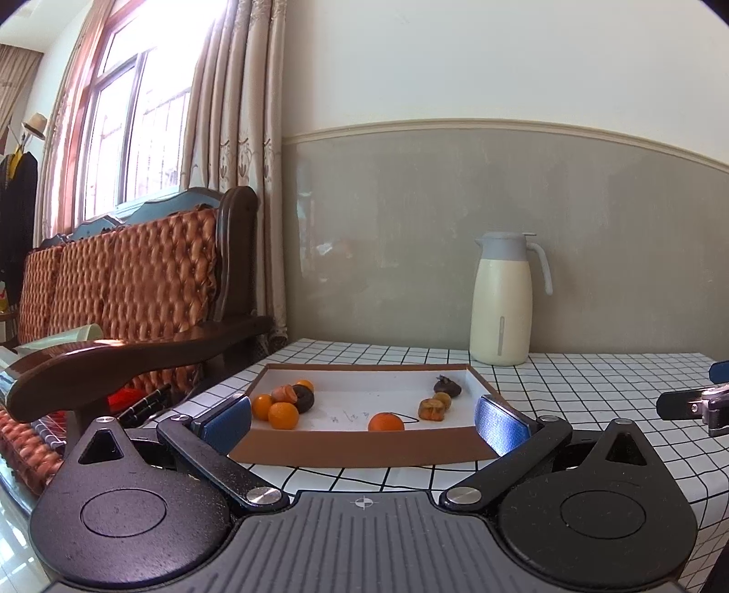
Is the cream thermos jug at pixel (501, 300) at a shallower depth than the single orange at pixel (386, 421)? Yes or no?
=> No.
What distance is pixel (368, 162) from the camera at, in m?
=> 0.813 metres.
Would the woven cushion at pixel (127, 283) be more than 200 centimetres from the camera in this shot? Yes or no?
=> No.
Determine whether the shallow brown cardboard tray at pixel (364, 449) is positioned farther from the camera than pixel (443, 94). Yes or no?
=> No.
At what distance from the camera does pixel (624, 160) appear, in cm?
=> 62.2 centimetres.
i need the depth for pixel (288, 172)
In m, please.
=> 0.877 metres.
